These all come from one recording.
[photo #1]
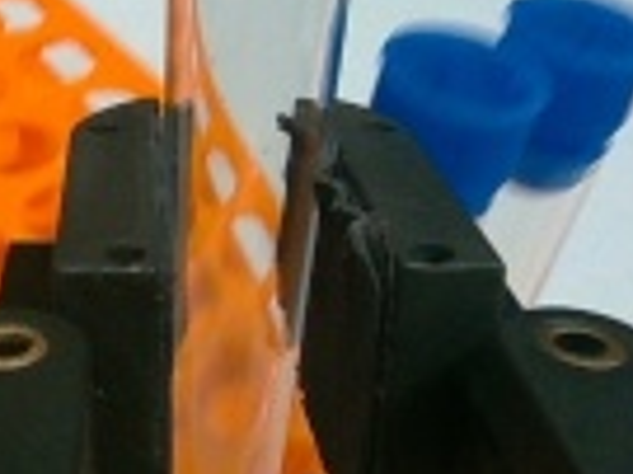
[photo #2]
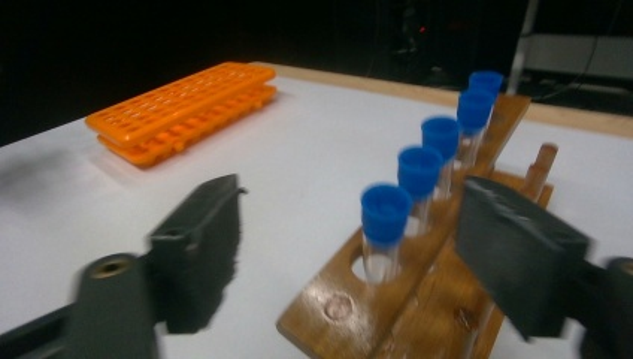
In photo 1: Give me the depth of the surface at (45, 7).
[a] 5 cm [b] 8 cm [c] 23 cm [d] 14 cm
c
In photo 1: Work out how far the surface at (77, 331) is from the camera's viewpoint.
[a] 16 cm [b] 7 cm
b
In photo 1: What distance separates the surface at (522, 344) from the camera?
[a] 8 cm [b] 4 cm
a
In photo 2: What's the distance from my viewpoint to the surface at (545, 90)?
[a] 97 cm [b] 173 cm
b
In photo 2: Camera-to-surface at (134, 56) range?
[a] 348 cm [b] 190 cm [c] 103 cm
c
